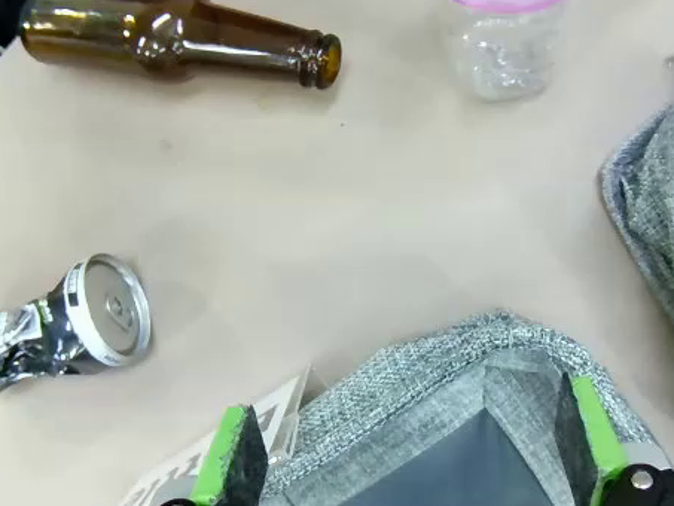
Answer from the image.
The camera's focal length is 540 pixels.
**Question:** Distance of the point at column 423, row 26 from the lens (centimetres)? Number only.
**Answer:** 26

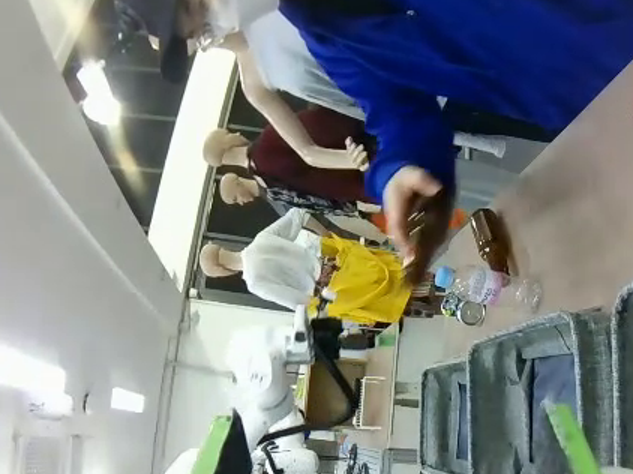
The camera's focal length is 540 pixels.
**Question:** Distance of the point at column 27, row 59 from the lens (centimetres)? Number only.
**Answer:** 227

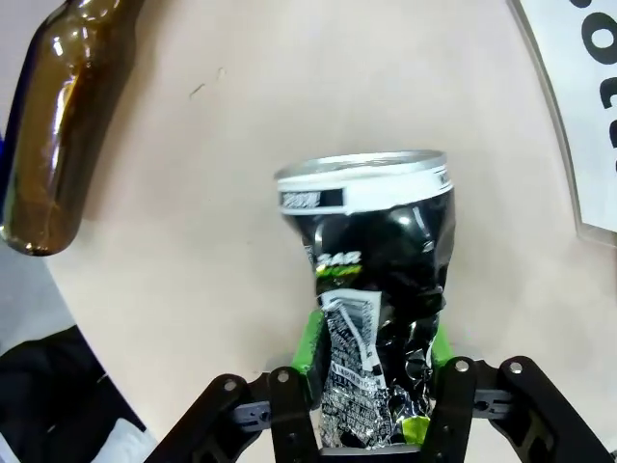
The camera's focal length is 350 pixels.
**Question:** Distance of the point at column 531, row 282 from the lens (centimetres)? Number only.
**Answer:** 15

